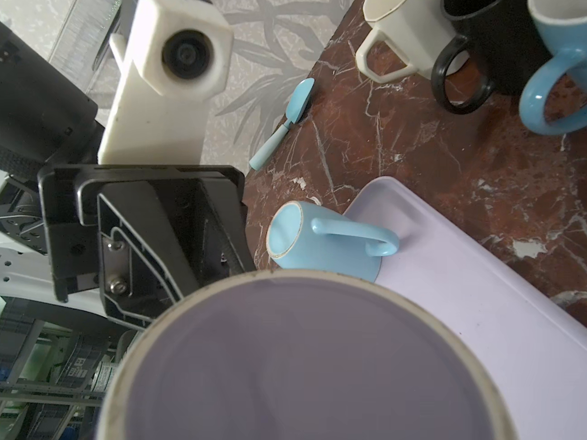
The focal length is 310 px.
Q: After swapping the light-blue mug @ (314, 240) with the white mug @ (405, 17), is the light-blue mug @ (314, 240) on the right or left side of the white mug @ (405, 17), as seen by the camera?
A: Right
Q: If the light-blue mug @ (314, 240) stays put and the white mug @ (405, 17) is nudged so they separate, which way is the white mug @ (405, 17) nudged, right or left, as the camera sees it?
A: Right
